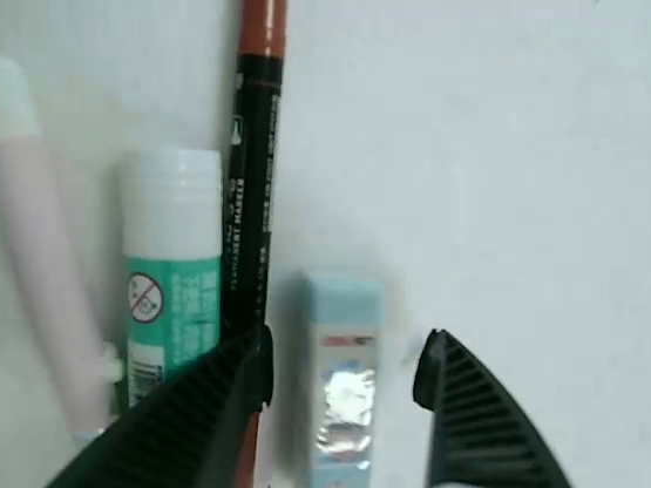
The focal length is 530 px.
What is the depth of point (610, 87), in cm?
15.4
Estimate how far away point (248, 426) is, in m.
0.13
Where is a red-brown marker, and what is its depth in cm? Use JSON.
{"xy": [250, 176], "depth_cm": 13.5}
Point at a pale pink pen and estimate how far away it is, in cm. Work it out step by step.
Location: (34, 224)
Opposite edges: (10, 256), (69, 239)
Span in the image = √((69 − 10)² + (256 − 239)²) = 61 px
Real span ≈ 1.5 cm
Distance = focal length × real span / span in the image = 530 × 1.5 / 61 = 13.0 cm
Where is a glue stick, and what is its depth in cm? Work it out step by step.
Location: (171, 283)
Opposite edges: (128, 276), (218, 276)
Span in the image = 218 − 128 = 90 px
Real span ≈ 2.1 cm
Distance = focal length × real span / span in the image = 530 × 2.1 / 90 = 12.4 cm
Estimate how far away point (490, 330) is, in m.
0.17
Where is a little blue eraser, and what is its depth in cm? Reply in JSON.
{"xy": [340, 400], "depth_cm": 14.4}
